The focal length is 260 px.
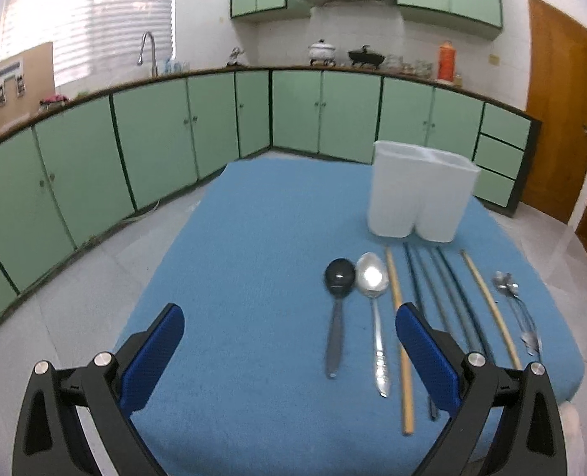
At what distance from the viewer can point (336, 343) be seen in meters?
0.214

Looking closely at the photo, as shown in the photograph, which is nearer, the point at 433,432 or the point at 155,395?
the point at 433,432

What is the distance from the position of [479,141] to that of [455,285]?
5.409 ft

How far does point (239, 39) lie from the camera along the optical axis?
1.979 meters

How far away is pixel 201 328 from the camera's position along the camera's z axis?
0.753ft

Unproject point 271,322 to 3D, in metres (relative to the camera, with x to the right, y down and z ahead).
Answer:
(-0.021, 0.082, 0.238)

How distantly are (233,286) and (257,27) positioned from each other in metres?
2.990

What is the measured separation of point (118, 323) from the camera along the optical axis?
0.777 meters

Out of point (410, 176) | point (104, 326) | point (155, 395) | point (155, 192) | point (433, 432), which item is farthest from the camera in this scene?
point (155, 192)

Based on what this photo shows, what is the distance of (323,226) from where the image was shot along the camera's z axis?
37.0 centimetres

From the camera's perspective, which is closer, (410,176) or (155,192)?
(410,176)

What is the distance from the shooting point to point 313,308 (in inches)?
9.98

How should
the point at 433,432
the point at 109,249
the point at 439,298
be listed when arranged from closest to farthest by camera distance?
the point at 433,432
the point at 439,298
the point at 109,249

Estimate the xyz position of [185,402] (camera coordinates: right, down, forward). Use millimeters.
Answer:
(-88, 136, 166)

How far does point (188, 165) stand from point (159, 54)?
1.023m

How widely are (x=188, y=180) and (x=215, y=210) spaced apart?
4.262 feet

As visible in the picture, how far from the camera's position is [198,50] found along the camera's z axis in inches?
65.63

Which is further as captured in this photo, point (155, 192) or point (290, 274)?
point (155, 192)

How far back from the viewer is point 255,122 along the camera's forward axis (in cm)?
194.0

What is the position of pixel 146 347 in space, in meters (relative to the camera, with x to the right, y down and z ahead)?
(-0.051, 0.038, 0.073)

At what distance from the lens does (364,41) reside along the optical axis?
5.715 ft

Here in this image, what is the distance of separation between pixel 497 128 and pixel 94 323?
2.444 meters

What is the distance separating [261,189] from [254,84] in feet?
5.674
